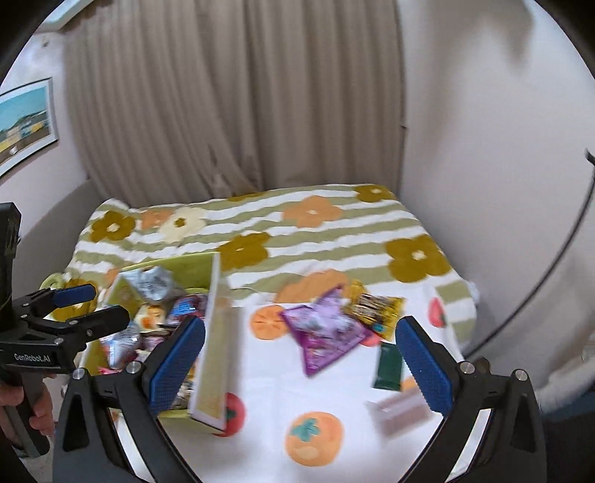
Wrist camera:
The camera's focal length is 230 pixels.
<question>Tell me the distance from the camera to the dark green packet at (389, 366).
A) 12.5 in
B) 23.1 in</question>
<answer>A)</answer>
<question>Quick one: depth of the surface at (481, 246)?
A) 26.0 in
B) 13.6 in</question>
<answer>A)</answer>
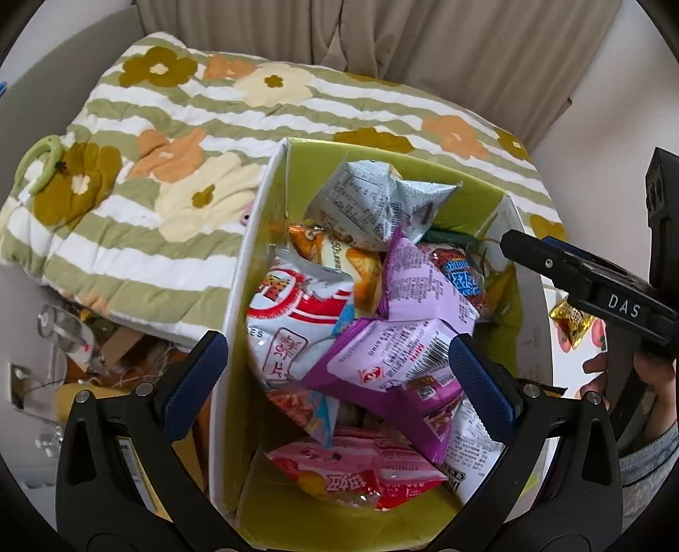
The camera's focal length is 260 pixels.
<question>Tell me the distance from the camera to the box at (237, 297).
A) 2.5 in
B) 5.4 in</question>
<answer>B)</answer>
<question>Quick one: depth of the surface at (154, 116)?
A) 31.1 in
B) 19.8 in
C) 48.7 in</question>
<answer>B)</answer>
